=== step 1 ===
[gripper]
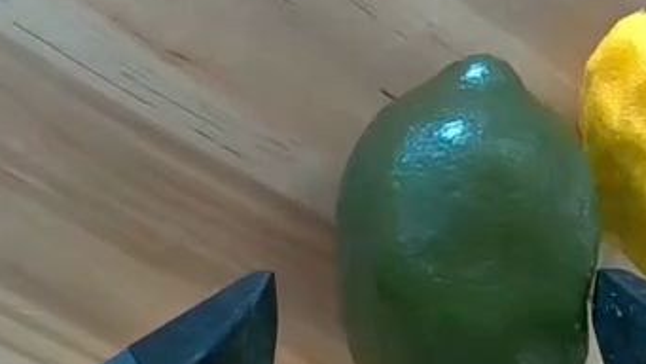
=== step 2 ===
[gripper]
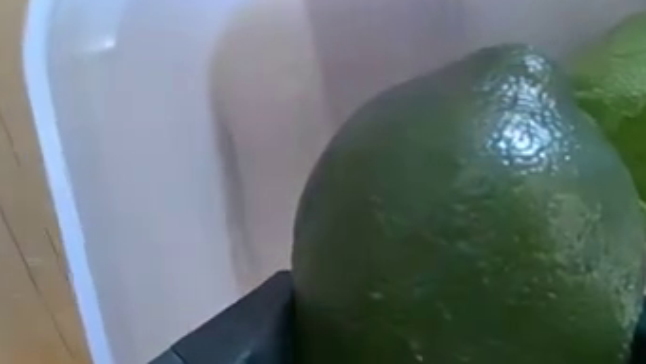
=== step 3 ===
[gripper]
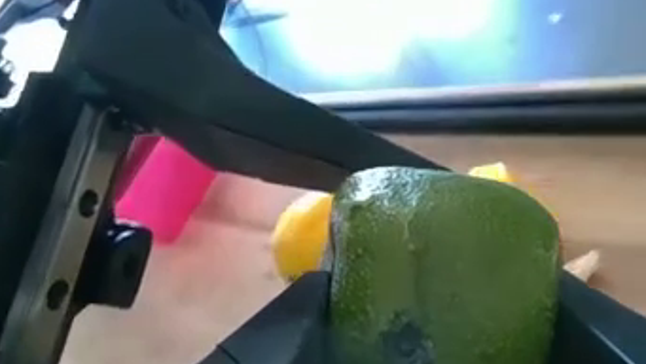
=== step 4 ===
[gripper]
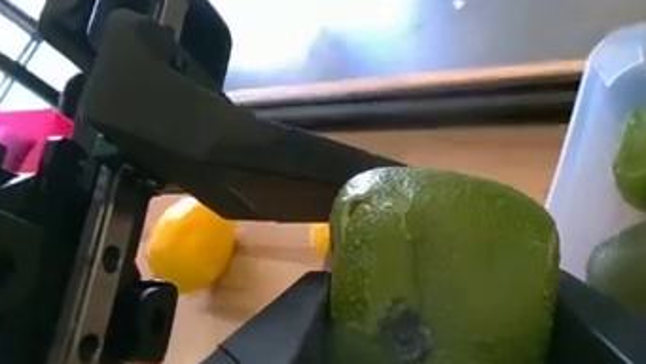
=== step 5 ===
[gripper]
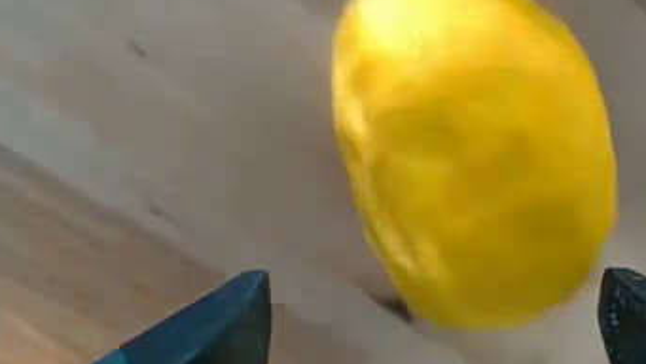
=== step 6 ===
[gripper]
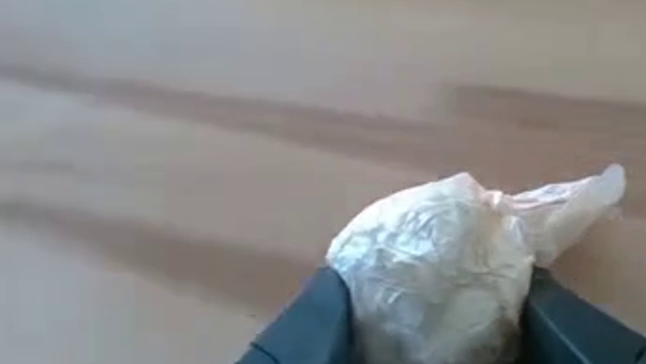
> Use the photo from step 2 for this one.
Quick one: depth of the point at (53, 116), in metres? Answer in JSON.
{"answer_m": 0.132}
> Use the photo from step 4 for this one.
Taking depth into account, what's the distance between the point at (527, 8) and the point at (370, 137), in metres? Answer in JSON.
{"answer_m": 1.418}
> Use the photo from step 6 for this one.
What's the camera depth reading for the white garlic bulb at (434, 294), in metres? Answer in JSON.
{"answer_m": 0.088}
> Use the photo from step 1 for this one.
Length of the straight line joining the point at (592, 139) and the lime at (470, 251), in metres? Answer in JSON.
{"answer_m": 0.042}
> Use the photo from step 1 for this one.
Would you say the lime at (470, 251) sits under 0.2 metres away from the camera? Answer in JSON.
{"answer": true}
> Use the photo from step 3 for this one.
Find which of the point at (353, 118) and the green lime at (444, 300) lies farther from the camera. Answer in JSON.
{"answer": "point at (353, 118)"}
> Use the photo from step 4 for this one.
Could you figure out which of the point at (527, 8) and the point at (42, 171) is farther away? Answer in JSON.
{"answer": "point at (527, 8)"}
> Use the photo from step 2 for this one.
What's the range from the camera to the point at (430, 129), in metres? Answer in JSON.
{"answer_m": 0.074}
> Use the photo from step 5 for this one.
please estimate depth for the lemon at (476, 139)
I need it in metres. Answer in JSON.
{"answer_m": 0.089}
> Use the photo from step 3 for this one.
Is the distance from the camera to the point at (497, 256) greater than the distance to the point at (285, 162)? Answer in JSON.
{"answer": false}
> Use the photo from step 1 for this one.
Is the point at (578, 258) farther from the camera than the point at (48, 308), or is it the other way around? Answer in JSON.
{"answer": "point at (48, 308)"}
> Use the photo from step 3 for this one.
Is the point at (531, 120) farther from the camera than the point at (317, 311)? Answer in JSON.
{"answer": true}
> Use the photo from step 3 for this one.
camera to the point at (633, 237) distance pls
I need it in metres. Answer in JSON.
{"answer_m": 0.289}
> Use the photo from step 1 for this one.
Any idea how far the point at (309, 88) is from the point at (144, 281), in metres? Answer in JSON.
{"answer_m": 0.057}
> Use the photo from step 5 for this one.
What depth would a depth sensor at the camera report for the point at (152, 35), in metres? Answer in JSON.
{"answer_m": 0.126}
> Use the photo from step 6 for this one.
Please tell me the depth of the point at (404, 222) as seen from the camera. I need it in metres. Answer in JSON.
{"answer_m": 0.095}
